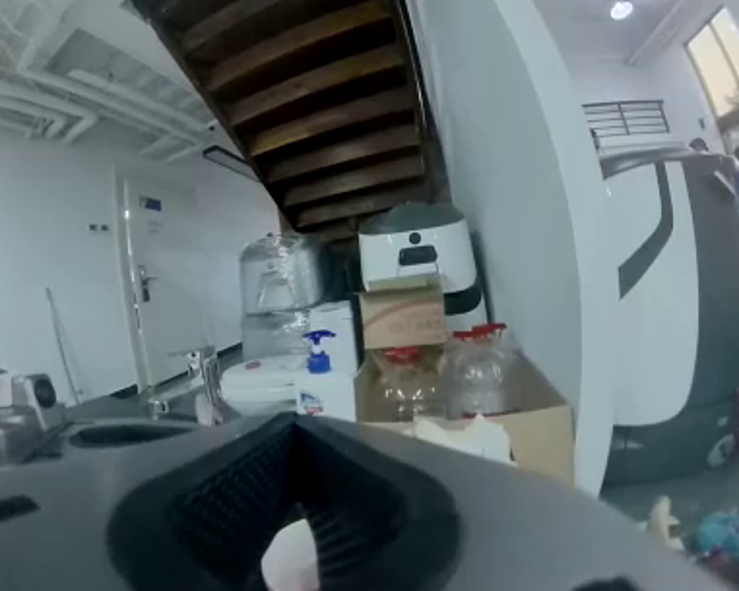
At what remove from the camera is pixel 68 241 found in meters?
1.429

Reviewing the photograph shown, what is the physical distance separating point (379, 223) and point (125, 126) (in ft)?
8.565

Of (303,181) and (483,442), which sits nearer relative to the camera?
(483,442)

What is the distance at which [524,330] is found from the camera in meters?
0.933

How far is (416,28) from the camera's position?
1413 mm

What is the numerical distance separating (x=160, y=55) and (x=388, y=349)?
6.978ft

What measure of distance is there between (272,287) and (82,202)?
5.932ft

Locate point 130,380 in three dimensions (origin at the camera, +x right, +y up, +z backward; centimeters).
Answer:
(-191.3, -75.0, -187.8)

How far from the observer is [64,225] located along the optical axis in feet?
4.571

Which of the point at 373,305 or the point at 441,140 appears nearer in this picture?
the point at 373,305

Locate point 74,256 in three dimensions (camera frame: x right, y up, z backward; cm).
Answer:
(-213.5, 25.5, -147.4)

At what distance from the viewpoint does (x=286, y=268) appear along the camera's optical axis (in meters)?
1.471

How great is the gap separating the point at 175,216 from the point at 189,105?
3.653ft

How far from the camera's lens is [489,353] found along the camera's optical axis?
3.083 ft

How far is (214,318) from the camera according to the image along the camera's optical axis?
2.930m

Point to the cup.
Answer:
[288, 572]

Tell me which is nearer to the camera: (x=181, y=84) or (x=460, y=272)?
(x=460, y=272)

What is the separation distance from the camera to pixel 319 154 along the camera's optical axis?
6.323 ft
